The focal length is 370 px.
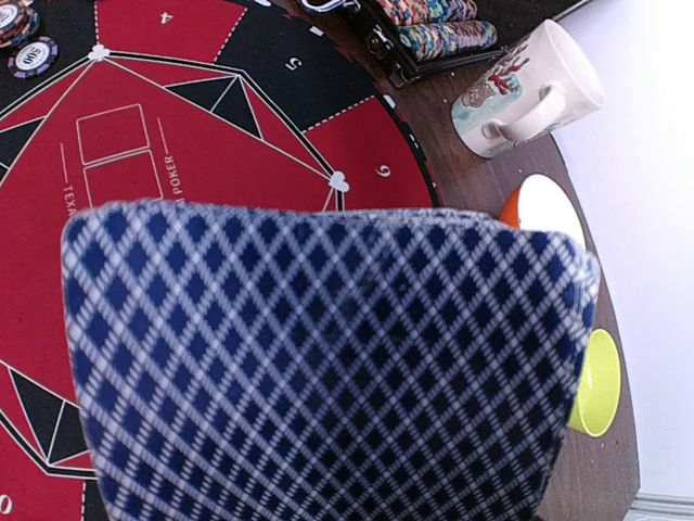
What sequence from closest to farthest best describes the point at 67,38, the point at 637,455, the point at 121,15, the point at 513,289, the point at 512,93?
the point at 513,289
the point at 67,38
the point at 121,15
the point at 512,93
the point at 637,455

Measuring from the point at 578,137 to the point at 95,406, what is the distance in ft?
1.878

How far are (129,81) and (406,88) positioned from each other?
24.6 centimetres

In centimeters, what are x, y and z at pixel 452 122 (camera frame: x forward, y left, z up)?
(35.0, -10.3, 13.8)

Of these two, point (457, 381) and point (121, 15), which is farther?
point (121, 15)

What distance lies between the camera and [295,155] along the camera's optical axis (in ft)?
0.825

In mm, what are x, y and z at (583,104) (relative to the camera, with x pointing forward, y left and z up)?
(245, -192, 126)

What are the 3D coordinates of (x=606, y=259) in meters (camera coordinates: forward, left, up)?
(0.453, -0.375, -0.004)

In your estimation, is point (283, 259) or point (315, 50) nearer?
point (283, 259)

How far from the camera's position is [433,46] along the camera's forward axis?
1.005ft

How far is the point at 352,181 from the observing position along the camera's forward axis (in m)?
0.270

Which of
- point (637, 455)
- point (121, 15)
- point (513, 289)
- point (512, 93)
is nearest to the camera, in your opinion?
point (513, 289)

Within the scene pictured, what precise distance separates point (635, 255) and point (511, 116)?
315 mm

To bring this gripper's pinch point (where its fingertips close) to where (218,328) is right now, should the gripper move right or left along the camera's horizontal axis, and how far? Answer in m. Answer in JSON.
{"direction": "left", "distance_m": 0.022}

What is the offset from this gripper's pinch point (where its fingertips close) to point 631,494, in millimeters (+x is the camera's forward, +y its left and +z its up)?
(326, -486, -358)

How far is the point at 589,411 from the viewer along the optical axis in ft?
1.077

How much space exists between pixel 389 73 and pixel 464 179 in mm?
124

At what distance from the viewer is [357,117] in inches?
11.29

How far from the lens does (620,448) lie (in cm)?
40.8

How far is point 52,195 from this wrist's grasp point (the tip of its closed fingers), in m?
0.215

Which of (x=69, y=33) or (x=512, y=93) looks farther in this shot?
(x=512, y=93)

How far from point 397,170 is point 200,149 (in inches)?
6.09

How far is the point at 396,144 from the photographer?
11.82 inches

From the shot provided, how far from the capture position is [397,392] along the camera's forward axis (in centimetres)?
5.7

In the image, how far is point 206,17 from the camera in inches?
9.47

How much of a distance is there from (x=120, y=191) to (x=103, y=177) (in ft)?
0.051

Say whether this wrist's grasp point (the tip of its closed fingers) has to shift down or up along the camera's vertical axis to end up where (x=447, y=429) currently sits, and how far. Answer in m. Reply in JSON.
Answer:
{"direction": "up", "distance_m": 0.025}
